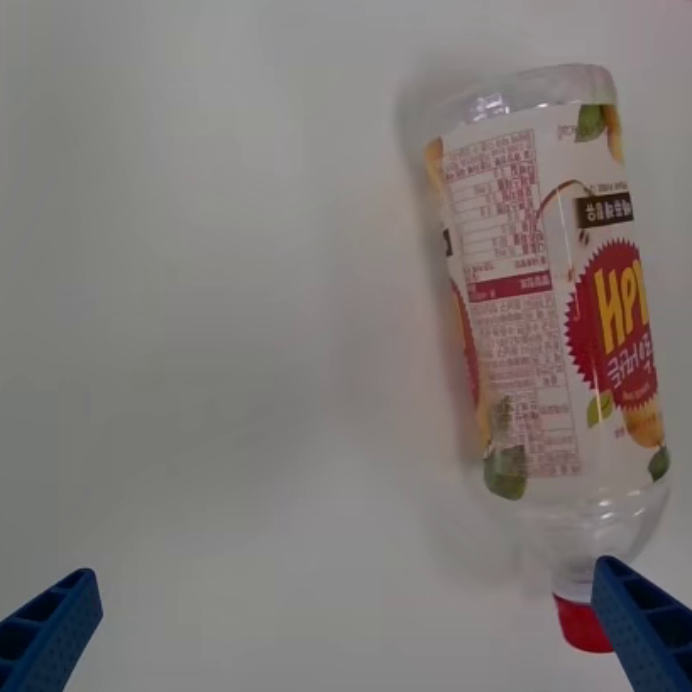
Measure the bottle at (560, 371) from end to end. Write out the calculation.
Actual size: about 20.7 cm
Edge pixels: (512, 76), (607, 649)
Apparent size = sqrt((607 - 512)^2 + (649 - 76)^2) = 581 px
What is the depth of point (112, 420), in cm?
22.5
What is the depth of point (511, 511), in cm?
24.3
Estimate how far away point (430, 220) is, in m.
0.27
